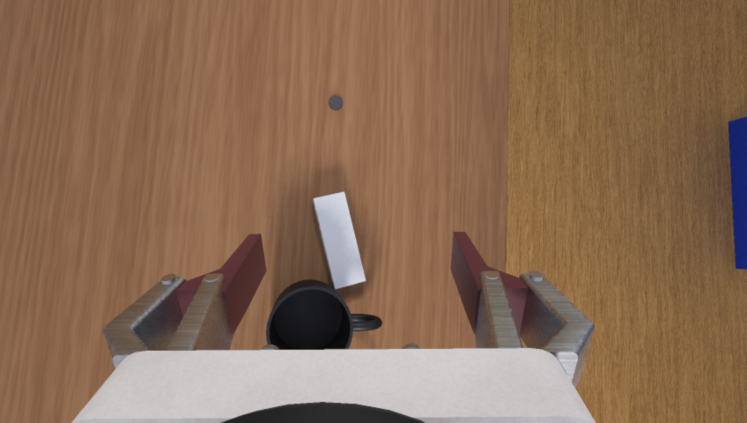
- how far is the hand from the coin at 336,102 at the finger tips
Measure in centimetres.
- 33.6cm
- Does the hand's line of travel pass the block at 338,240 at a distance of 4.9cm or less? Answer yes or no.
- no
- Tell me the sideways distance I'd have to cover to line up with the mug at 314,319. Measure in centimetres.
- 6.3cm to the left
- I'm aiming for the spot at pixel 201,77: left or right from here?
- left
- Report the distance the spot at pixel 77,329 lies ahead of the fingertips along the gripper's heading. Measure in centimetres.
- 15.7cm
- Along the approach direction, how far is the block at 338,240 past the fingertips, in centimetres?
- 23.1cm
